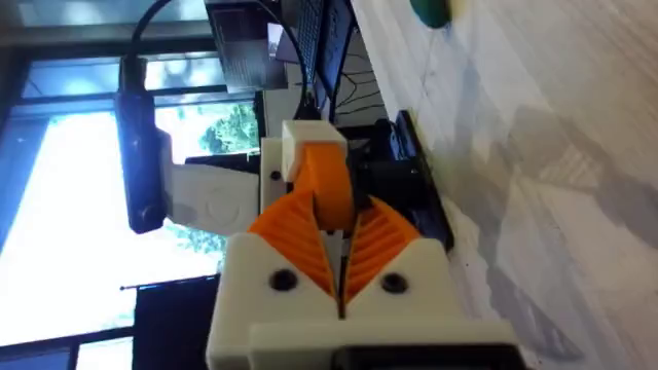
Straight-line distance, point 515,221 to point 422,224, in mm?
approximately 177 millimetres
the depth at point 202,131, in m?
approximately 2.944 metres
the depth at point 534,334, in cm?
approximately 28.7 centimetres
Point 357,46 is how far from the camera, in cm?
approximately 225.0 centimetres
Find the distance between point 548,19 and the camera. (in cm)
approximately 23.9 centimetres
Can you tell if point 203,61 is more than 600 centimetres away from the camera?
no
